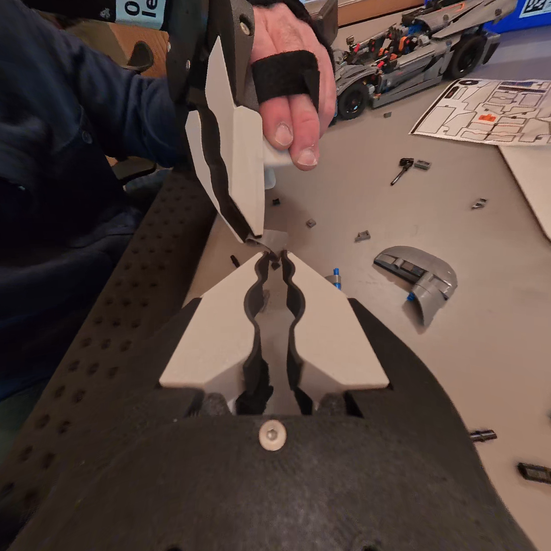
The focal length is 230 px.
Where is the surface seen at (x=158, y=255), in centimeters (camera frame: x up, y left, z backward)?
(2.3, 13.3, -26.1)

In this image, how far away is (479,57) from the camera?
32.5 centimetres

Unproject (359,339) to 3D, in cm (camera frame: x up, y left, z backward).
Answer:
(-2.1, -2.8, -7.7)

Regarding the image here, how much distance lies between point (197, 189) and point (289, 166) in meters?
0.132

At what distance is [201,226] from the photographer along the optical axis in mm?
283

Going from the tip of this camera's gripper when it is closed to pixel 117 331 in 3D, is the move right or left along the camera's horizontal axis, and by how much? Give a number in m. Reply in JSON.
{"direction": "left", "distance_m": 0.150}

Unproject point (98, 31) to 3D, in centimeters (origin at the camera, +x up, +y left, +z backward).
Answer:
(80.1, 58.3, -75.9)

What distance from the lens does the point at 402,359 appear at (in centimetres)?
7.0

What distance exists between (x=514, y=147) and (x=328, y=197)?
198mm

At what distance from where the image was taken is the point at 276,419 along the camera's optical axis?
0.053 metres

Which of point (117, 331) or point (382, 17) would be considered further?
point (382, 17)

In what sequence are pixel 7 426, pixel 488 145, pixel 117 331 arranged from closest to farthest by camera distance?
pixel 117 331 → pixel 488 145 → pixel 7 426

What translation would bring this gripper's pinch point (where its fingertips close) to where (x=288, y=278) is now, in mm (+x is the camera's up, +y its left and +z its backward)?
(-16, -6, 30)

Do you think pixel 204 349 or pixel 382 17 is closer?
pixel 204 349

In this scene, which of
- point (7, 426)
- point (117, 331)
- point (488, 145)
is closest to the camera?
point (117, 331)

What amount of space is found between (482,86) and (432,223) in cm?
25.6

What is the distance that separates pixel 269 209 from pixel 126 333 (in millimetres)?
203

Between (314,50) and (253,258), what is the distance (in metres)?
0.157

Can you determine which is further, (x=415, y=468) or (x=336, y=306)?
(x=336, y=306)

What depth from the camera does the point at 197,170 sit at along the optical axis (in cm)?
16.3

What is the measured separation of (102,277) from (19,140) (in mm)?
155

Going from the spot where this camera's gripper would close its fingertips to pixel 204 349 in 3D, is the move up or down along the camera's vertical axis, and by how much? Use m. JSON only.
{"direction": "down", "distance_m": 0.038}

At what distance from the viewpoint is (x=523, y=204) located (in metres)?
0.215

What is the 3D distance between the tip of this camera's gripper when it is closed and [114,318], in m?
0.186

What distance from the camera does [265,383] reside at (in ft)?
0.608

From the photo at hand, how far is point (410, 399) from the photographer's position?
0.197 feet

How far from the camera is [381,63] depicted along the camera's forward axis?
325 millimetres
